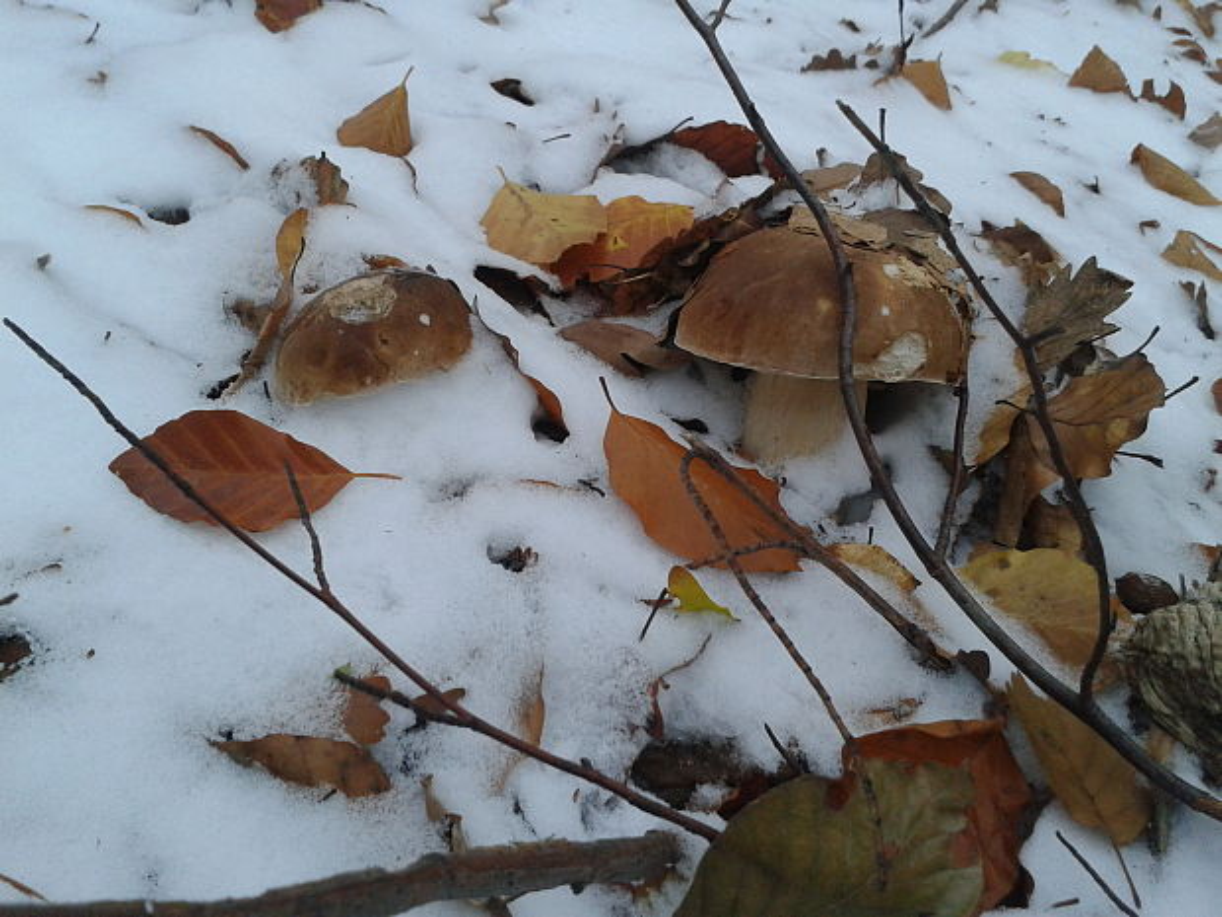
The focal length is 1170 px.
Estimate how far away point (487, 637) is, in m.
0.330
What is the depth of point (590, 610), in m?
0.341
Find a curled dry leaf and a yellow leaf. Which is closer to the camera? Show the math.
Curled dry leaf: at (231, 470), depth ≈ 34.8 cm
Yellow leaf: at (1083, 768), depth ≈ 31.4 cm
Depths: 31.4 < 34.8
Closer to the camera: yellow leaf
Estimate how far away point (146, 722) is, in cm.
29.9
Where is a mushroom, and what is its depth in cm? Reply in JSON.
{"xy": [803, 332], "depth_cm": 36.6}
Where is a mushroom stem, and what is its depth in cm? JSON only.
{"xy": [793, 417], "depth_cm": 40.8}
